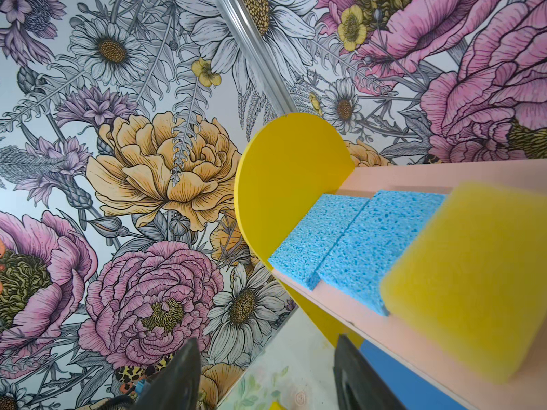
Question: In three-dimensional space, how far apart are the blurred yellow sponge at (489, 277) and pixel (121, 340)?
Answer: 70.4 cm

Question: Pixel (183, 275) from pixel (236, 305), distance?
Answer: 19.0 cm

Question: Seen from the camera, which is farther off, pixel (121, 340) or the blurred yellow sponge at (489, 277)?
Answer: Pixel (121, 340)

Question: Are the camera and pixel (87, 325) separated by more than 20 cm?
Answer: Yes

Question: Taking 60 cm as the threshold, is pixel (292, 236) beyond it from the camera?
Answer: No

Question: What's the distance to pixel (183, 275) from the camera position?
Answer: 59.8 cm

